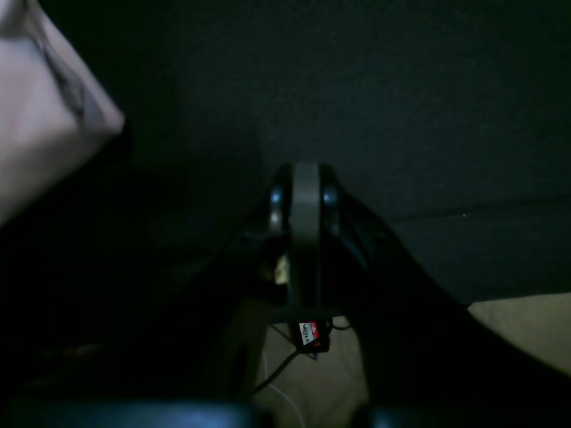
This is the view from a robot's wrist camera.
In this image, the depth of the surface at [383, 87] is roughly 175 mm.
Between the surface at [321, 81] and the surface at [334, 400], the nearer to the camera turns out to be the surface at [321, 81].
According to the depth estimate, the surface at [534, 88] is 162 mm from the camera.
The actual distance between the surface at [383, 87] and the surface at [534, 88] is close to 79 mm.
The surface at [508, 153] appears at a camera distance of 170 mm.
